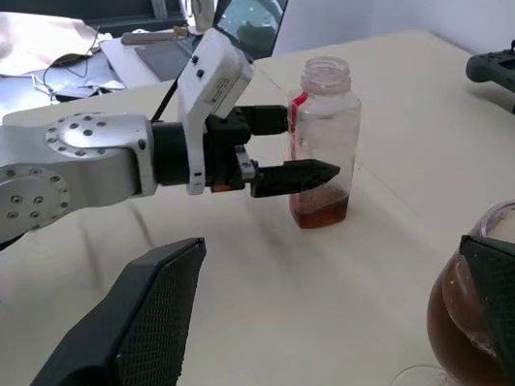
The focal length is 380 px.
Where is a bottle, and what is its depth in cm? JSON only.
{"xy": [325, 111], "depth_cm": 30.7}
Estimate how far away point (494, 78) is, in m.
0.56
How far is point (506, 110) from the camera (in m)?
0.57
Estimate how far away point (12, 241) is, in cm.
25.6
